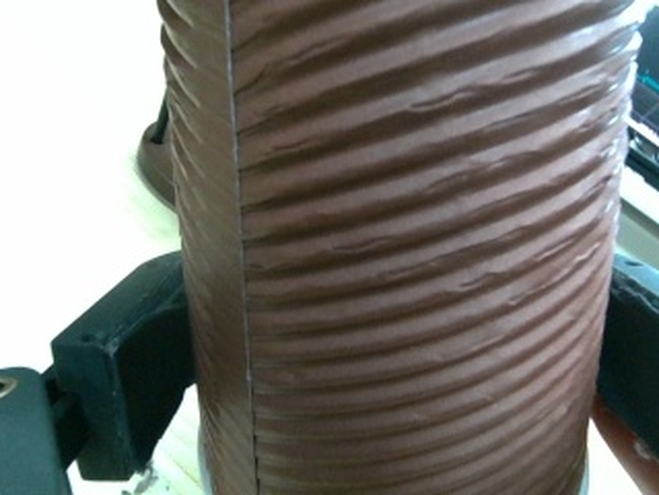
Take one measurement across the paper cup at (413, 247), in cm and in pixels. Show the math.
Actual size ≈ 6.0 cm
Edges: (184, 247), (612, 247)
Size in the image = 612 - 184 = 428 px
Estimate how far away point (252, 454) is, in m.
0.063
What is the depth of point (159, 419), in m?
0.075
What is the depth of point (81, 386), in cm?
6.4
